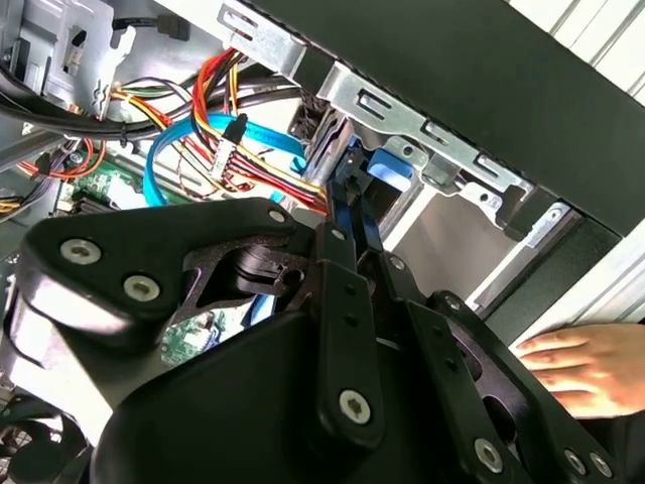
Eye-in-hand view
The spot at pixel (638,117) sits 12 cm from the camera.
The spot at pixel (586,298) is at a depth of 37 cm.
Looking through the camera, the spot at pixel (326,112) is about 25 cm away.
